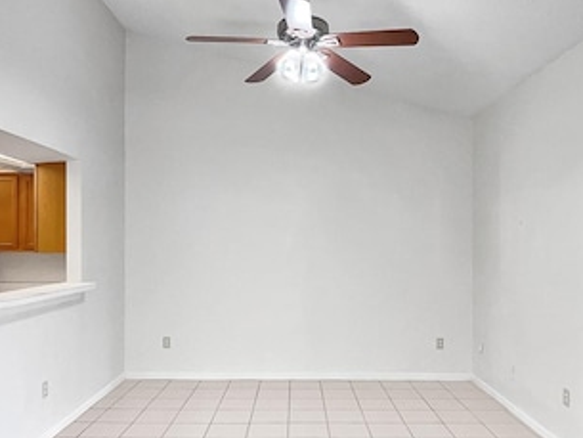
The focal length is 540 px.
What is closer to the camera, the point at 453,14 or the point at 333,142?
the point at 453,14

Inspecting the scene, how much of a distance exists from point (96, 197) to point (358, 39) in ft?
9.27

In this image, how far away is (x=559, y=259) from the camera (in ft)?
12.0

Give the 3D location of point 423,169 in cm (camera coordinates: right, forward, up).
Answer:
(135, 555, 49)

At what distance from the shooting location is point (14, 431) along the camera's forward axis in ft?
10.7

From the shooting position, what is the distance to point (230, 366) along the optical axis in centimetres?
542

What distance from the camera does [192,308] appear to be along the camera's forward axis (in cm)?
545

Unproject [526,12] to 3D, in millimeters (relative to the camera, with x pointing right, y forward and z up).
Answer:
(1386, 3262, 1202)

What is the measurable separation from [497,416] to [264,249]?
2.64m

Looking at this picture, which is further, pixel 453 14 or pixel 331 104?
pixel 331 104

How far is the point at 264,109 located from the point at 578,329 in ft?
11.6

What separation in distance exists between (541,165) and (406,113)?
6.13ft

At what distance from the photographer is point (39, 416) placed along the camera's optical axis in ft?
11.7

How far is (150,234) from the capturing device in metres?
5.50

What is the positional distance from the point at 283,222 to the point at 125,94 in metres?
2.03

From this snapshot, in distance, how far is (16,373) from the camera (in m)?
3.29

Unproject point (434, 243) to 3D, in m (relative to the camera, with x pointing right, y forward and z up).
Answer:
(1.47, 5.51, -0.27)

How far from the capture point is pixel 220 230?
5.51 m

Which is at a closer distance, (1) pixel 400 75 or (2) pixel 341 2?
(2) pixel 341 2

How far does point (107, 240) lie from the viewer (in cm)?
501

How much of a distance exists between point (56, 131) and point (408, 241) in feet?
11.1
